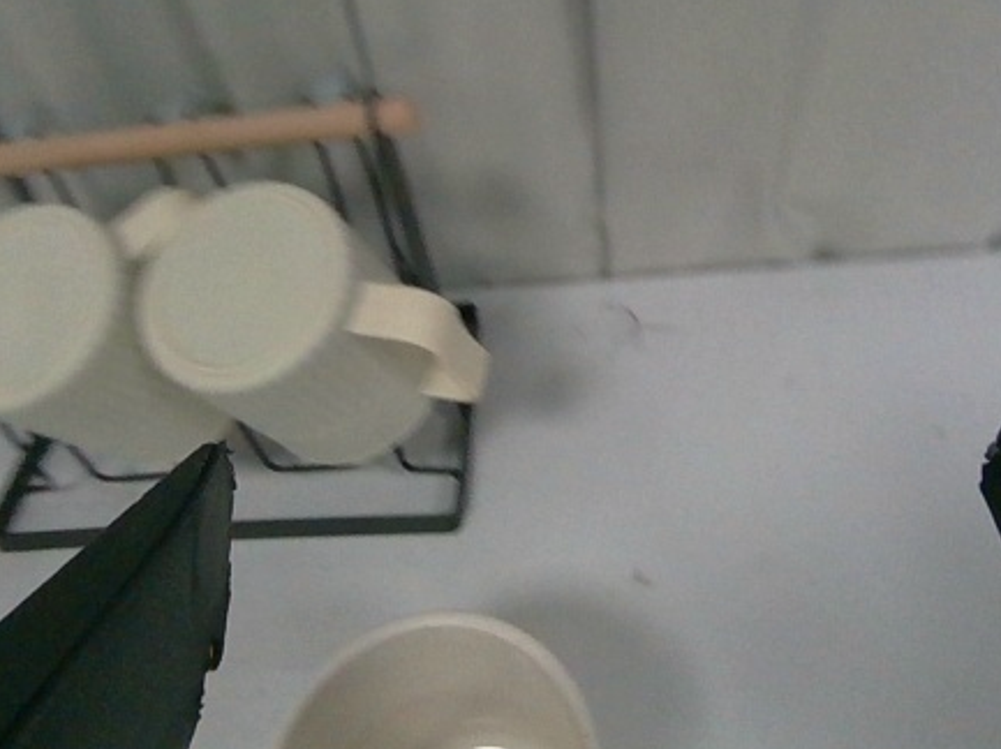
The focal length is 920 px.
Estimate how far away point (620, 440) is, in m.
0.432
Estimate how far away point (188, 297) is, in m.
0.308
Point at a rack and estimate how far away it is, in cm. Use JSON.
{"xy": [435, 461], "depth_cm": 43.0}
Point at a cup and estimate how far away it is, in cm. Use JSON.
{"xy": [445, 699], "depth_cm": 31.9}
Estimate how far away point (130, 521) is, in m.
0.084
